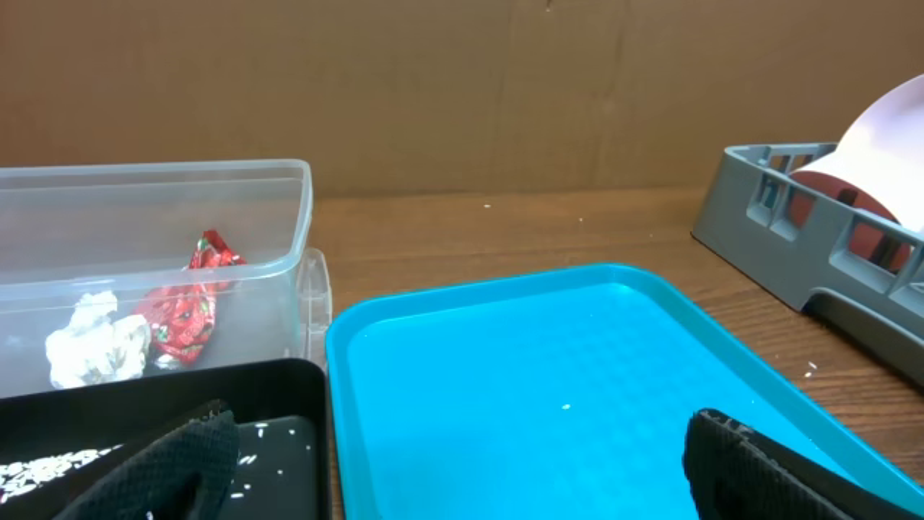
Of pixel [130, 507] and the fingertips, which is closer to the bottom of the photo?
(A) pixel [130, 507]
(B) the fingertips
(A)
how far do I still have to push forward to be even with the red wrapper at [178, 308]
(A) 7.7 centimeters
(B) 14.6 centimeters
(B)
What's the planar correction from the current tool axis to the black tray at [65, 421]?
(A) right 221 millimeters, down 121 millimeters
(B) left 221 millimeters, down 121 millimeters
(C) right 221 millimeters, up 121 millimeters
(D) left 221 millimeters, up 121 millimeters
(B)
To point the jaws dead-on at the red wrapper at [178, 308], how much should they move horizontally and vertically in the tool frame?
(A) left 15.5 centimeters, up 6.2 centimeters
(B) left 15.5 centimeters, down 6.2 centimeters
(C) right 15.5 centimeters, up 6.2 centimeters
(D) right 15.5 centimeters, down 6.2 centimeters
(B)
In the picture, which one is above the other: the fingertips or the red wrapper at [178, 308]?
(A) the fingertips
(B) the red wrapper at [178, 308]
(B)
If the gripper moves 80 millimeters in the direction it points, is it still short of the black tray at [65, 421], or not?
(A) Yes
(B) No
(A)
